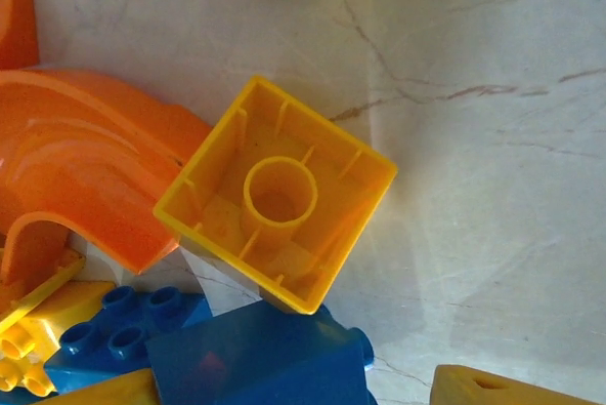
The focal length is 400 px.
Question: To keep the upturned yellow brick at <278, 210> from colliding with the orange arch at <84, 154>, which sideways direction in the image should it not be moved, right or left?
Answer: left

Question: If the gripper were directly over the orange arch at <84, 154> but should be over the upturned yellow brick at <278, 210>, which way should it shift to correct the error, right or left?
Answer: right

